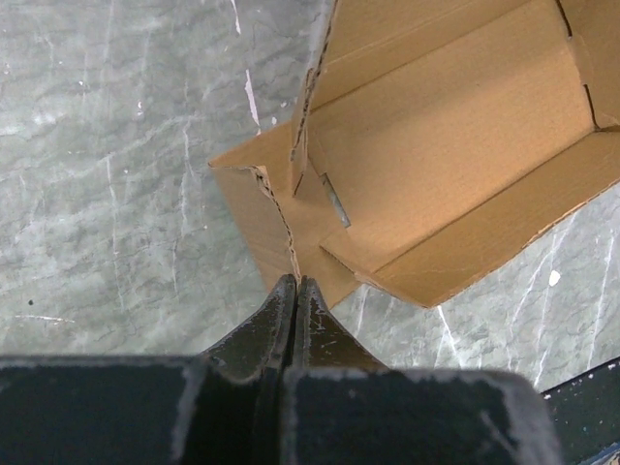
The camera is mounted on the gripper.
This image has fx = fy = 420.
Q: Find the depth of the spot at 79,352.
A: 17.8 centimeters, roughly.
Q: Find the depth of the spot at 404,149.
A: 22.1 centimeters, roughly.
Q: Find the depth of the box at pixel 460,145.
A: 23.0 centimeters, roughly.
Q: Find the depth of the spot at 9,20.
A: 16.2 centimeters, roughly.
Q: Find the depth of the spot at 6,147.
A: 16.5 centimeters, roughly.
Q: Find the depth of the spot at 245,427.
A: 5.2 centimeters, roughly.
